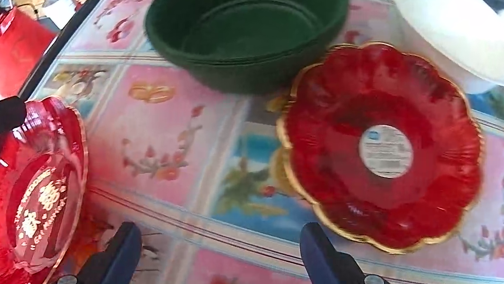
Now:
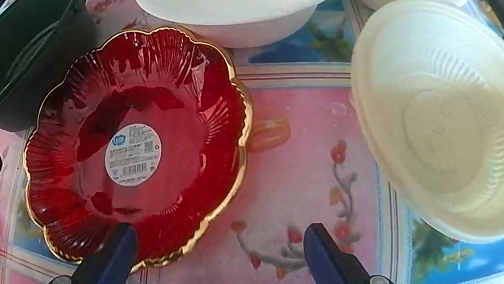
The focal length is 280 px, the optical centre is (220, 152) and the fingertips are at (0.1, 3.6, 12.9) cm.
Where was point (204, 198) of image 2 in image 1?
[453, 201]
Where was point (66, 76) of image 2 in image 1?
[324, 61]
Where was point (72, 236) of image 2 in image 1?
[343, 214]
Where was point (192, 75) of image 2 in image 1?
[448, 103]
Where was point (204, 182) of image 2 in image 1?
[452, 190]
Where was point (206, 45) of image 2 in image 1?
[450, 82]
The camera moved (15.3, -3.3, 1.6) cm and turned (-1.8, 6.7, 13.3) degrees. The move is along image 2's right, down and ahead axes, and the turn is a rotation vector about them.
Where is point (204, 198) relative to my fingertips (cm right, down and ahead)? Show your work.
Match in image 1: (453, 201)
Lens distortion: too large to triangulate
Estimated depth ≈ 14.0 cm
Right of the camera = (x − centre x) × depth ÷ focal length = (204 − 220) × 14.0 ÷ 280 = -0.8 cm
Down from the camera = (y − centre y) × depth ÷ focal length = (198 − 152) × 14.0 ÷ 280 = 2.3 cm
From the fingertips = (right, down, depth) − fingertips = (-0.8, 2.3, 14.0) − (0.1, 3.6, 12.9) = (-0.9, -1.3, 1.1) cm
Between the fingers? maybe
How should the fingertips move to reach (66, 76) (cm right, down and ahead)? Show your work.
Match in image 1: (324, 61)
Lens distortion: too large to triangulate
Estimated depth ≈ 17.7 cm
Right of the camera ≈ -11.3 cm
Down from the camera ≈ -5.6 cm
From the fingertips = (right, down, depth) − fingertips = (-11.3, -5.6, 17.7) − (0.1, 3.6, 12.9) = (-11.4, -9.2, 4.8) cm
Between the fingers? no
